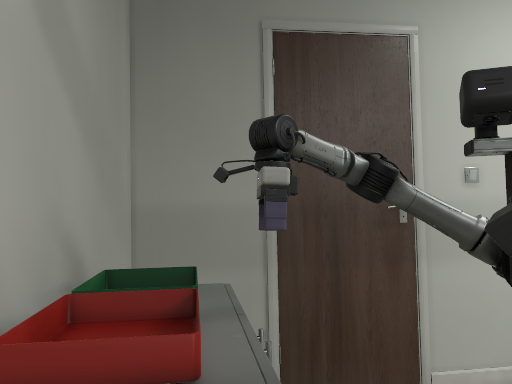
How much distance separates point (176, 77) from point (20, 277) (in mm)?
1677

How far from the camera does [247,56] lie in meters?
2.36

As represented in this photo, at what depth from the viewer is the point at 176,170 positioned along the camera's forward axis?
227.8cm

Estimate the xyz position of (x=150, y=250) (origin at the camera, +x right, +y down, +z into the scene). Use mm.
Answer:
(-541, 300, 2240)

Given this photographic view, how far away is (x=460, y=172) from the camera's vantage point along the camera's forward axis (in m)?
2.50

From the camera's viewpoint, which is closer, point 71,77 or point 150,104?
point 71,77

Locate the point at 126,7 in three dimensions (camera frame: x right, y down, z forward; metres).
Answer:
(-0.646, -0.921, 2.180)

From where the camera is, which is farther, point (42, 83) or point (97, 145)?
point (97, 145)

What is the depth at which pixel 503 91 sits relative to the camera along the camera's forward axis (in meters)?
0.69

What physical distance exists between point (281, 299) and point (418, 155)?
1108mm

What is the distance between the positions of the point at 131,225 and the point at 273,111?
0.96 metres

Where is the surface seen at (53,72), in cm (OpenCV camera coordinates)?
(-47.1, -27.8, 101.5)

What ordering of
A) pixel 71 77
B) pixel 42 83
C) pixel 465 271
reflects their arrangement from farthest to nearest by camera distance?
pixel 465 271, pixel 71 77, pixel 42 83

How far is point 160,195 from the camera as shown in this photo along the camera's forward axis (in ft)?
7.42

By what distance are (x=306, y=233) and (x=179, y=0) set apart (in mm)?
1417

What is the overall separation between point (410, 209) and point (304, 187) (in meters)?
1.37

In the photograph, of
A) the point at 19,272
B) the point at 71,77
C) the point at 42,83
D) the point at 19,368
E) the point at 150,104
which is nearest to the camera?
the point at 19,368

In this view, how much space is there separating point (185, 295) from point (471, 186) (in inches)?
85.17

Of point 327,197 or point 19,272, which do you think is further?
point 327,197

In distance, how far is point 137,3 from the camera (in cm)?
229.1

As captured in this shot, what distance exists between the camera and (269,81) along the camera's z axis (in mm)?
2357

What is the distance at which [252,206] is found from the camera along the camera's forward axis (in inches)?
91.55

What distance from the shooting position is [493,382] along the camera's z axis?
8.059 ft
